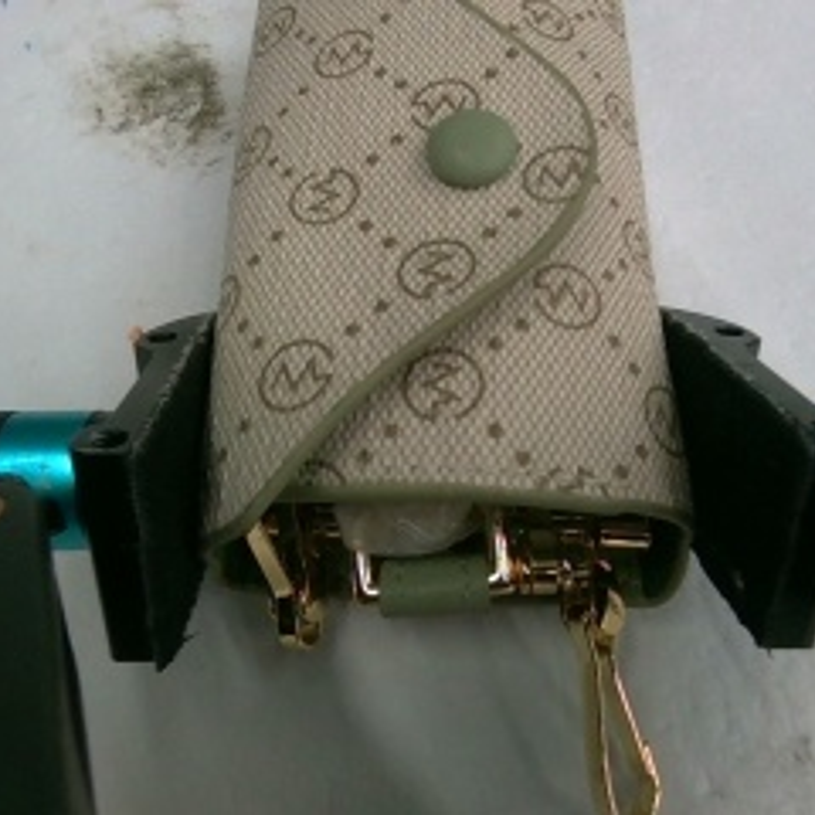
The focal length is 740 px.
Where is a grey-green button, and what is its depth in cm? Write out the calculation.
Location: (473, 147)
Edge pixels: (428, 163), (515, 134)
Size in the image = √((515 − 428)² + (163 − 134)²) = 92 px
Physical size ≈ 1.0 cm
Distance = focal length × physical size ÷ size in the image = 740 × 1.0 ÷ 92 = 8.0 cm
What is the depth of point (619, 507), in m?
0.074
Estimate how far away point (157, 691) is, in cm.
9.2
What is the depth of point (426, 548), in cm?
8.0
